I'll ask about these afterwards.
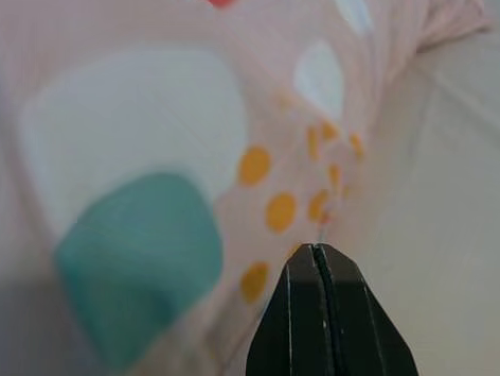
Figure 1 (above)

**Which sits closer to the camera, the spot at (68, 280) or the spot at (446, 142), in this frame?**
the spot at (68, 280)

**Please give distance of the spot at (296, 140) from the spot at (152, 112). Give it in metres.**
0.062 m

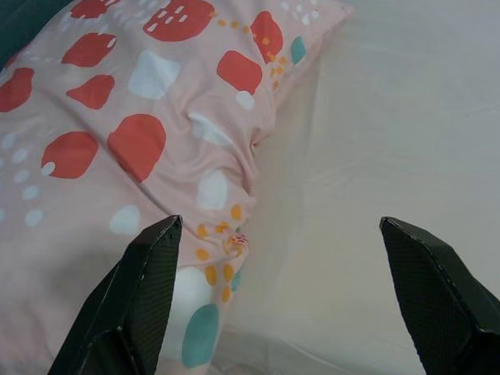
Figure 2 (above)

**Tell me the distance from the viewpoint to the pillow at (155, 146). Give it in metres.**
0.293 m

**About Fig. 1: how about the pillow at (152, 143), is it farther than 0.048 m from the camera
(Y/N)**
Y

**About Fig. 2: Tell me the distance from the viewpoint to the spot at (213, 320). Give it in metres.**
0.294 m

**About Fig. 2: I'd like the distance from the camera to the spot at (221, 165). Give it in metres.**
0.305 m

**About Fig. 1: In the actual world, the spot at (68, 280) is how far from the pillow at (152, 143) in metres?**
0.040 m

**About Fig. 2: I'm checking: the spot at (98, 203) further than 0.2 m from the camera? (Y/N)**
Y

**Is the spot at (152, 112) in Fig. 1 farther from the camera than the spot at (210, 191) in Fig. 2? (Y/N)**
N

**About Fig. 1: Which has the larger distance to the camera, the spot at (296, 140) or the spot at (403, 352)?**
the spot at (296, 140)

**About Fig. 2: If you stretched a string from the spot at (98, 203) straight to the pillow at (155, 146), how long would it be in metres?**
0.066 m

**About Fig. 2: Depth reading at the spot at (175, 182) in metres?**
0.287 m

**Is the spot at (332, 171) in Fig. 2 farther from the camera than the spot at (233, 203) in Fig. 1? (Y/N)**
Y

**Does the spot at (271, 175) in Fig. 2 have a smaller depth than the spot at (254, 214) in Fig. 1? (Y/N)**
N

